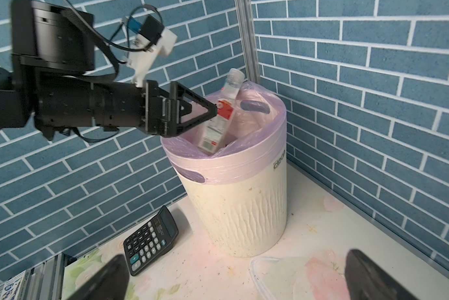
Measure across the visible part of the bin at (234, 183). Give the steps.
Actual size ~ 21.1 cm
Edges: (191, 200), (285, 151)
Size in the image = sqrt((285 - 191)**2 + (200 - 151)**2) = 106 px
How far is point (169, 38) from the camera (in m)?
0.288
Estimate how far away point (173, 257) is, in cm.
56.6
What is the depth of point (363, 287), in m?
0.079
